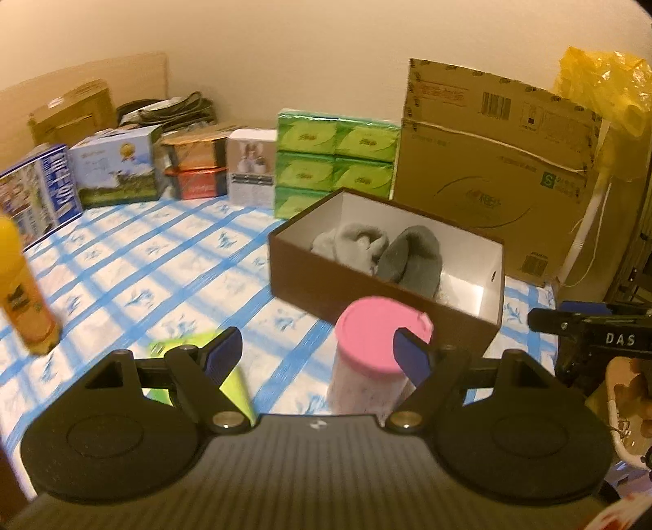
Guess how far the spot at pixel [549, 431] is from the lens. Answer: about 4.4 cm
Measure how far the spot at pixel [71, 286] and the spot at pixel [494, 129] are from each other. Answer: about 88.4 cm
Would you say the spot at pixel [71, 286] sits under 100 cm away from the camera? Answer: yes
